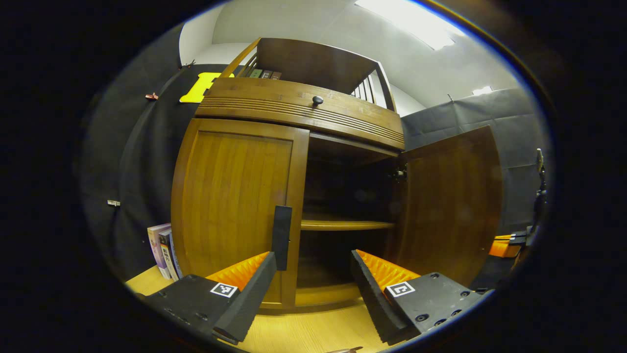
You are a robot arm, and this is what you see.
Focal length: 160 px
Tell me how far into the scene the shelf near x=343, y=224 sits, measured from the camera. A rough figure will do. Answer: About 366 mm.
Need to know the nearer one: the point at x=418, y=92 or the point at x=201, y=109. Answer: The point at x=201, y=109.
I need to know which of the point at x=195, y=135 and the wooden shoe cabinet near x=294, y=105 is farther from the camera. Answer: The wooden shoe cabinet near x=294, y=105.
How far away from the viewer does the round knob near x=317, y=100 sit? A rough figure will do. Answer: About 324 mm.
